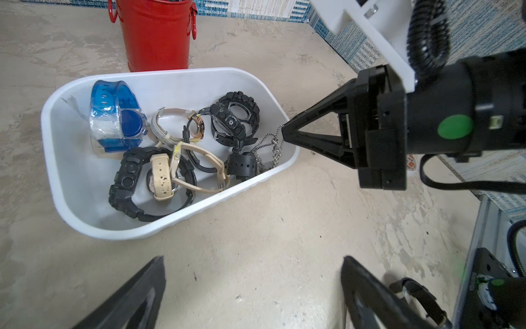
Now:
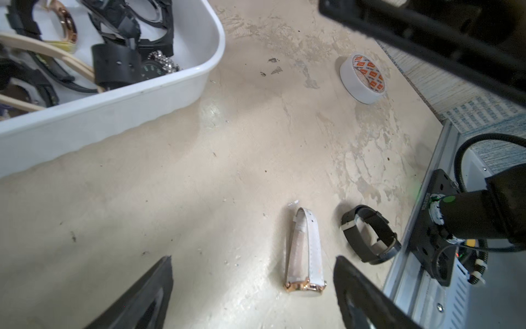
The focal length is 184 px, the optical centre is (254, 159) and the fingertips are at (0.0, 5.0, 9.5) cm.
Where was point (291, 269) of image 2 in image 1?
out of view
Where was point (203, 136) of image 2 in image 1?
[273, 203]
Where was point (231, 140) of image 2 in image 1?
[293, 208]
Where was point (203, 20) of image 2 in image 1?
[278, 118]
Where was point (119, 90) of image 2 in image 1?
[246, 182]
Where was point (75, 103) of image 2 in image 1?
[228, 191]
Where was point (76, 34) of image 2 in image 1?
[203, 133]
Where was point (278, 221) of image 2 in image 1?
[333, 284]
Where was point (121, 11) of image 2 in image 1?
[241, 127]
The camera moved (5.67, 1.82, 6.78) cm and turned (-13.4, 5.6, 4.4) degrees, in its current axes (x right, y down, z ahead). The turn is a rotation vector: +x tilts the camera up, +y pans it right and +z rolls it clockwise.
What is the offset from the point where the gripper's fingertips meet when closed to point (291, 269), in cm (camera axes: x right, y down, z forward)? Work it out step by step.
Same point in image 1: out of view, so can't triangulate
Estimated depth: about 17.3 cm
Right of the camera: about 3.5 cm
Down from the camera: about 9.6 cm
From the fingertips = (right, down, depth) - fingertips = (3.5, 9.6, 17.3) - (0.0, 5.0, 9.5) = (3.5, 4.6, 7.8) cm
If I closed now, would that point be between the fingertips? no
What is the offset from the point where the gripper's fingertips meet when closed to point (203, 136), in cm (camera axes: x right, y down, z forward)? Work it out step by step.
Same point in image 1: (273, 203)
Lens distortion: small
Corrected for the turn = (273, 203) rotated by (13.4, -5.6, -4.4) degrees = (256, 158)
Shift in x = 256 - 203 = 53 px
Pixels from centre = 256 - 254 = 2 px
Depth = (focal length * move right - pixels from centre * move ahead) / shift = (184 * 5.67 - 2 * 6.78) / 53 = (1043.28 - 13.56) / 53 = 1029.72 / 53 = 19.4 cm
Right of the camera = (x - centre x) * depth / focal length = (203 - 254) * 19.4 / 184 = -5.4 cm
Down from the camera = (y - centre y) * depth / focal length = (136 - 159) * 19.4 / 184 = -2.4 cm
From the fingertips = (right, down, depth) - fingertips = (-5.4, -2.4, 19.4) - (0.0, 5.0, 9.5) = (-5.4, -7.4, 9.9) cm
If I closed now, would that point be between the fingertips? no
